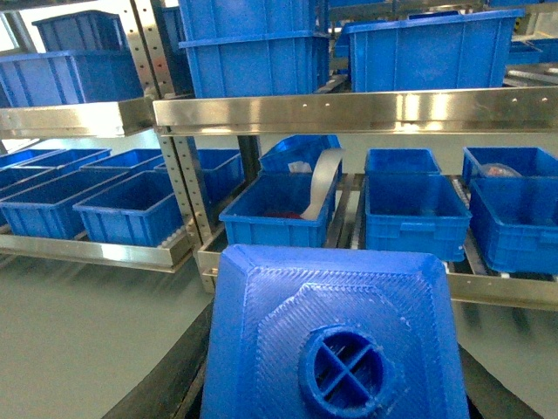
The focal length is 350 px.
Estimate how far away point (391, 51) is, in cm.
81.6
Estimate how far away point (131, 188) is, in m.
1.762
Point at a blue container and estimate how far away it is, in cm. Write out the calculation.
Pixel: (324, 332)
Opposite edges: (211, 332), (454, 332)
Size in the image = 454 - 211 = 243 px
Physical size ≈ 4.6 cm
Depth = focal length * physical size / size in the image = 350 * 4.6 / 243 = 6.6 cm
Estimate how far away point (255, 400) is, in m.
0.061
